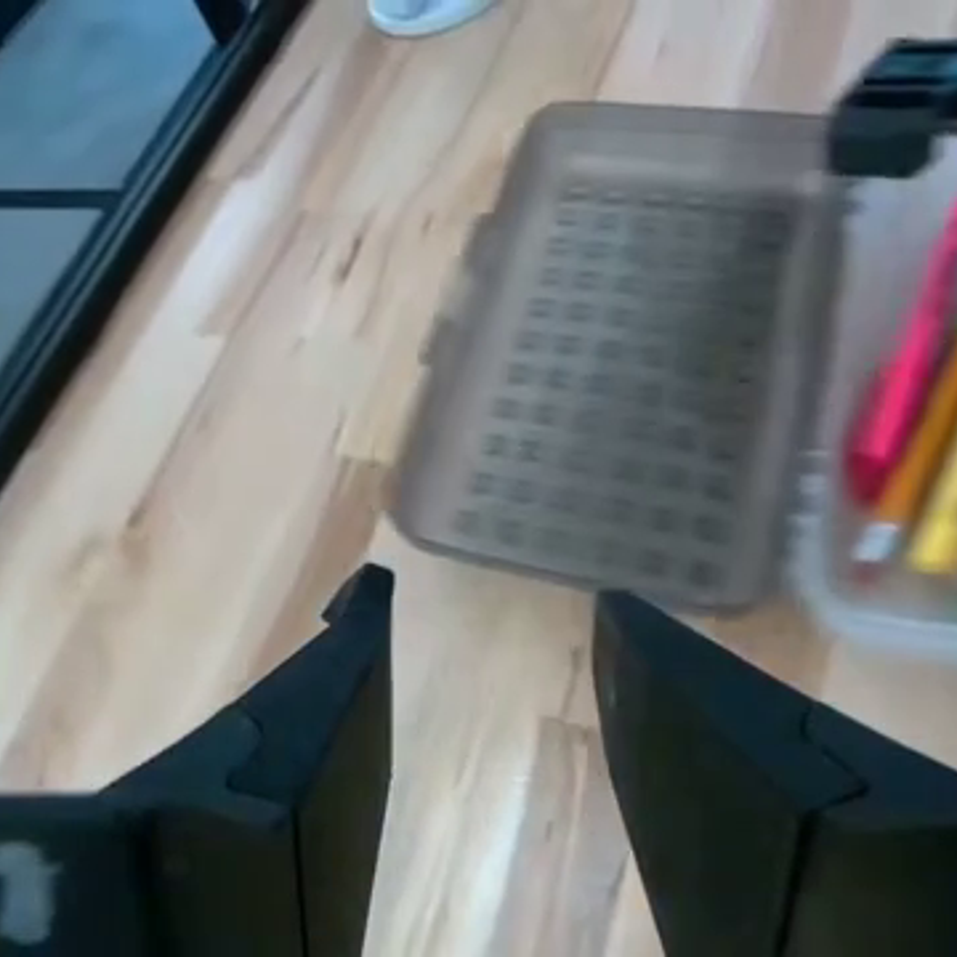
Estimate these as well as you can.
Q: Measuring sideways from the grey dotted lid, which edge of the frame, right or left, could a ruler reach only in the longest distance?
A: left
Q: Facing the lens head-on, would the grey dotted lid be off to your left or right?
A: left
